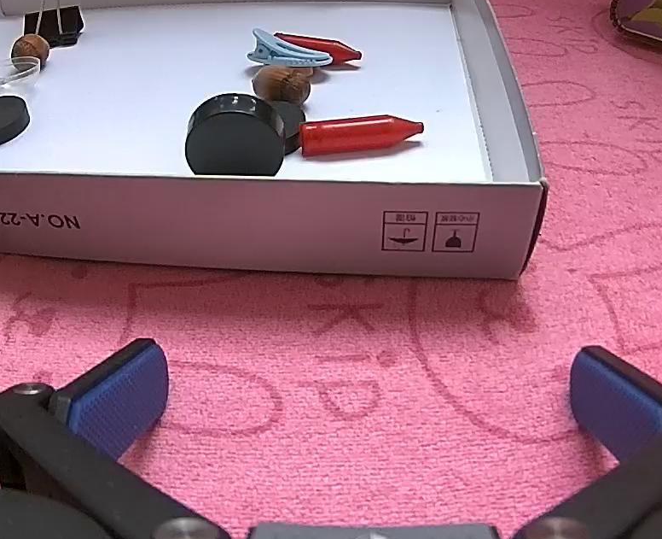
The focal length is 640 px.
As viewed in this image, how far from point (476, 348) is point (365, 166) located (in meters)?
0.087

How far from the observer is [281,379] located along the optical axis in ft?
0.536

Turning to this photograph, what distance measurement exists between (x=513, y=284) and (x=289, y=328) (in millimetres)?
68

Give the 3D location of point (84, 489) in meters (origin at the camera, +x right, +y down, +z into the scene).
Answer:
(-0.029, 0.026, 0.067)

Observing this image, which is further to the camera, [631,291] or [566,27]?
[566,27]

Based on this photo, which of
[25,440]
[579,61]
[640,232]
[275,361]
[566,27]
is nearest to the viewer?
[25,440]

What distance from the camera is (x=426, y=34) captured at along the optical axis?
0.309m

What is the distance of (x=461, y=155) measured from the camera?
0.759ft

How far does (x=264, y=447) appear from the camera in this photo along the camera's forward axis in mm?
149

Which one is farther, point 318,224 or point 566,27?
point 566,27

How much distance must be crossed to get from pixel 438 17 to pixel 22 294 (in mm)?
257

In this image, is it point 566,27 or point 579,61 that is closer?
point 579,61

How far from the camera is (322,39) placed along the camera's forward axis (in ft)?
0.936

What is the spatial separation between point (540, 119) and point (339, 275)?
12.5cm

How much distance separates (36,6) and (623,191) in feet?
1.176

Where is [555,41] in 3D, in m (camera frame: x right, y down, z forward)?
(0.121, -0.122, 0.313)

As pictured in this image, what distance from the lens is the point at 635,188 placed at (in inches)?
8.58

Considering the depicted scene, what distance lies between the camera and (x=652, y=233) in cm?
19.9

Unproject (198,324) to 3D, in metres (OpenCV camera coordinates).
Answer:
(-0.037, 0.016, 0.177)

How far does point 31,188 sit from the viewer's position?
0.172m

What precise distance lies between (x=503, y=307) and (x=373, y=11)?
21.8 cm

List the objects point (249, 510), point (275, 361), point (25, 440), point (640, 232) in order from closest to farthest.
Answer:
point (25, 440)
point (249, 510)
point (275, 361)
point (640, 232)

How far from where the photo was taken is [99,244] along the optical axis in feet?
0.609
